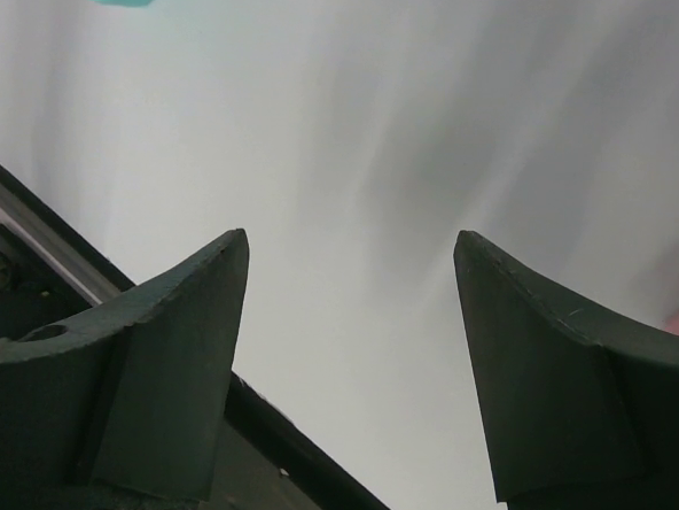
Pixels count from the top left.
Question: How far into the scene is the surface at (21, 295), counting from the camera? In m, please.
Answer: 0.354

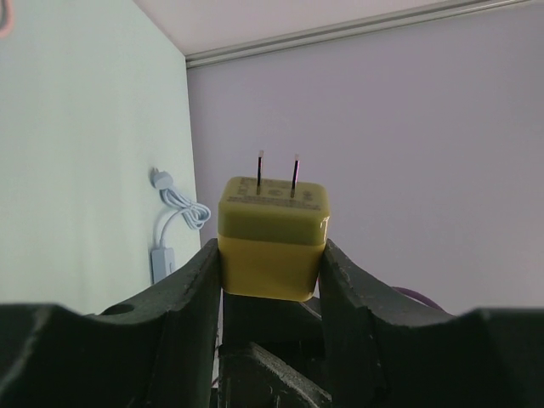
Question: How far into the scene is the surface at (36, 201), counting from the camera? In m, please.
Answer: 0.392

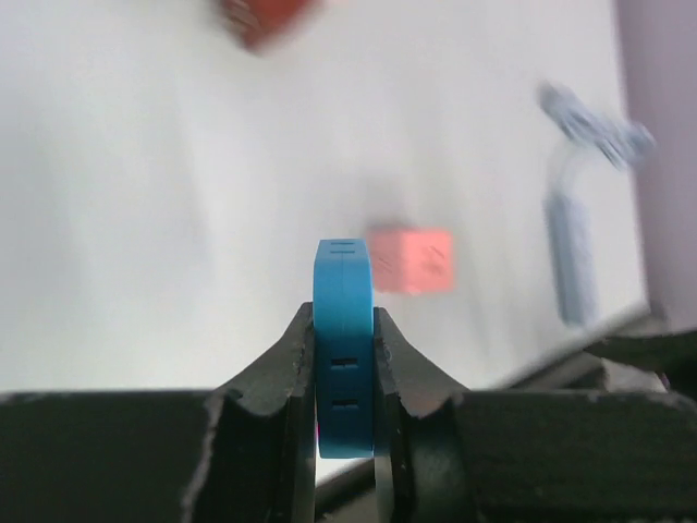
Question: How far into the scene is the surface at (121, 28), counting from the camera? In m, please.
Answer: 0.323

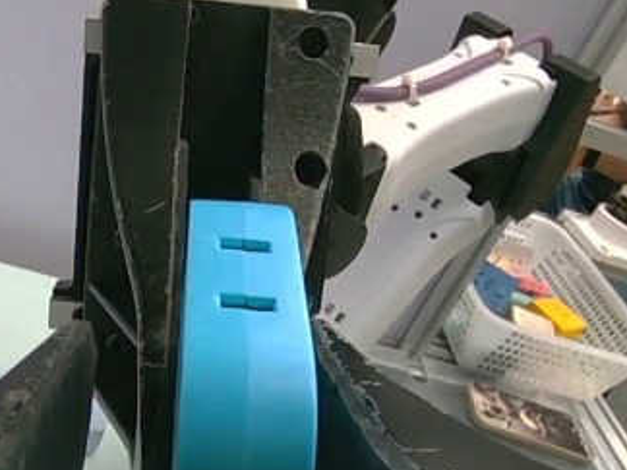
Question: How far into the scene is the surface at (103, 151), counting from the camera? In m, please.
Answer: 0.189

